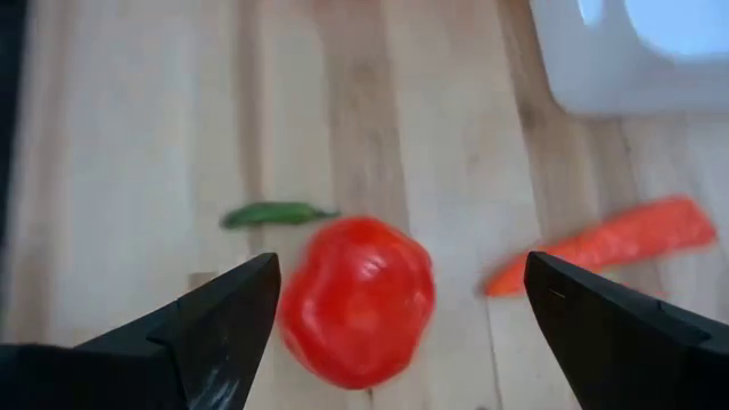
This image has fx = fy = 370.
farther from viewpoint the red pepper at (358, 298) vs the point at (558, 196): the point at (558, 196)
larger camera distance the point at (665, 350) or the point at (66, 154): the point at (66, 154)
the point at (222, 187) z-depth: 22.7 centimetres
the point at (336, 179) z-depth: 23.6 centimetres
the point at (704, 256) range from camera: 25.0 centimetres
distance from camera to the point at (537, 95): 26.6 centimetres
